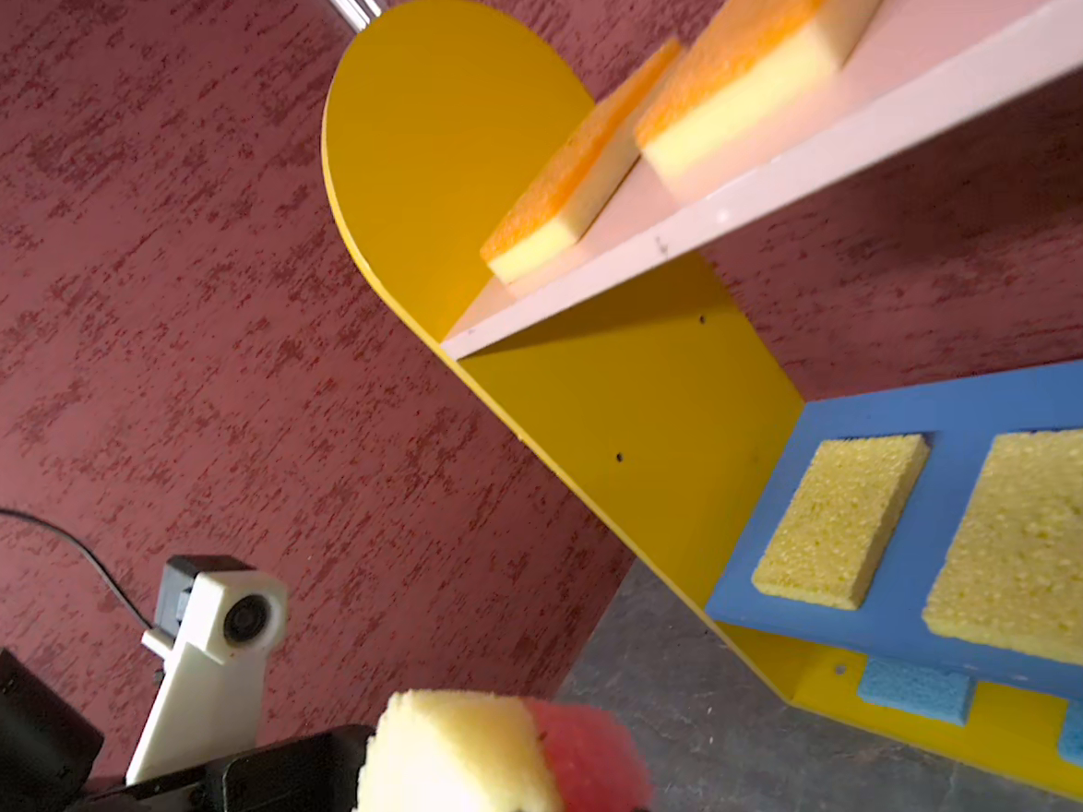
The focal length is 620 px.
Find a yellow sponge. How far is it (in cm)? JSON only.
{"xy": [1043, 555], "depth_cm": 30.4}
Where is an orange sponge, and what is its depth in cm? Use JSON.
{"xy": [589, 167], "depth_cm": 26.8}
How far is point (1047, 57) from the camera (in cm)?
11.5
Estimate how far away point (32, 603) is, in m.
0.575
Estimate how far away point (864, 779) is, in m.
0.459
